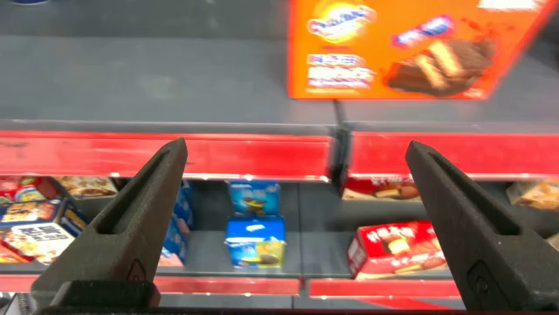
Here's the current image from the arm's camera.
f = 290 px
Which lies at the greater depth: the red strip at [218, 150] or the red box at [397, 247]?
Between the red strip at [218, 150] and the red box at [397, 247], the one lying at greater depth is the red box.
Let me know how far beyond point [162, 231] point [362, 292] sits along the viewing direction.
Point [362, 292] sits deeper in the scene than point [162, 231], by 19.4 in.
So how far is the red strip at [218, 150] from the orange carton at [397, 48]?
The vector from the red strip at [218, 150] to the orange carton at [397, 48] has a length of 6.5 in.
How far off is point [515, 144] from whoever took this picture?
The estimated depth of point [515, 144] from the camera is 9.2 in.
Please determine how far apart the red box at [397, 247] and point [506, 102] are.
The red box at [397, 247] and point [506, 102] sit about 12.2 in from each other.
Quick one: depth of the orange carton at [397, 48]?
Along the camera's viewing axis, the orange carton at [397, 48] is 8.7 in out.
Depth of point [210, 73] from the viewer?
The distance between the lens and point [210, 73] is 11.3 in.
